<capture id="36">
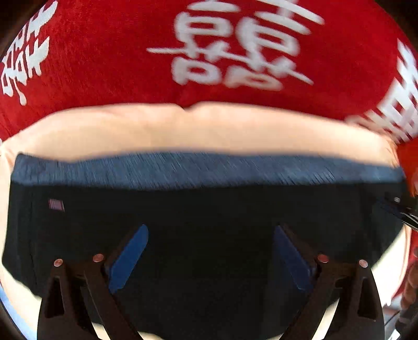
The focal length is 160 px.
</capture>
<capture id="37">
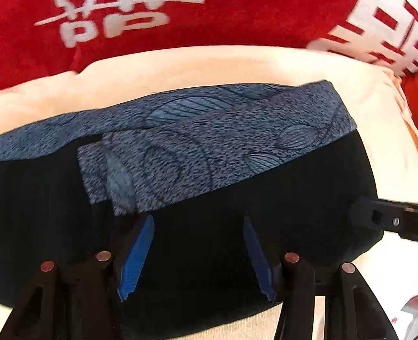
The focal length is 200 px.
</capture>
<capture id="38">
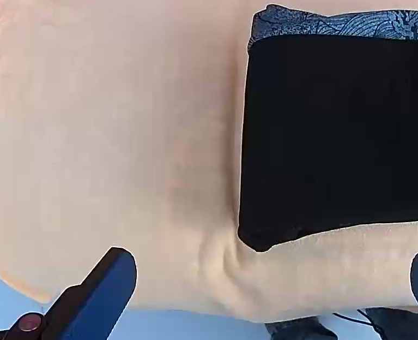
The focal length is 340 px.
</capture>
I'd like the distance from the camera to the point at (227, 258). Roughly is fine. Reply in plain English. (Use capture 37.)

Somewhere near 129 millimetres.

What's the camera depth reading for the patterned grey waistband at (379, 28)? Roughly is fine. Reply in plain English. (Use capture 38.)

The camera is 256 millimetres from the patterned grey waistband at (379, 28).

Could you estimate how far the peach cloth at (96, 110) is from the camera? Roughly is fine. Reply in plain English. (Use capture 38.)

Somewhere near 384 millimetres.

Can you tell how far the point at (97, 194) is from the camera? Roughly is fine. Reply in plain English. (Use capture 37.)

Somewhere near 135 millimetres.

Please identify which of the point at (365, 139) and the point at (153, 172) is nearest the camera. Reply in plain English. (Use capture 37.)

That's the point at (153, 172).

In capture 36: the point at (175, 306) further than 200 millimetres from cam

no

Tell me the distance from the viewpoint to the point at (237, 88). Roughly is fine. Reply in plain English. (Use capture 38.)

Maybe 366 millimetres.

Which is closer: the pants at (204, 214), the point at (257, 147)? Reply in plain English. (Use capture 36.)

The pants at (204, 214) sits closer.

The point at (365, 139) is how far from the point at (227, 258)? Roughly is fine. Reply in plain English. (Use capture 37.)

Best guess: 227 millimetres.

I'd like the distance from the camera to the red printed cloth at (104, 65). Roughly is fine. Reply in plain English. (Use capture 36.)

128 millimetres from the camera.

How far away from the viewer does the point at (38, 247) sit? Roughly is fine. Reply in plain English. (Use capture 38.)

It's roughly 374 millimetres from the lens.

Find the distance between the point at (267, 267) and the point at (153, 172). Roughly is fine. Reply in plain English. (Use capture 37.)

Approximately 97 millimetres.

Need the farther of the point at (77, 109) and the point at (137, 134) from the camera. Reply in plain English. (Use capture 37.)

The point at (77, 109) lies farther out.

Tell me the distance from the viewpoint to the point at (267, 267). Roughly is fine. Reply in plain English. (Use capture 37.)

It's roughly 76 millimetres from the lens.

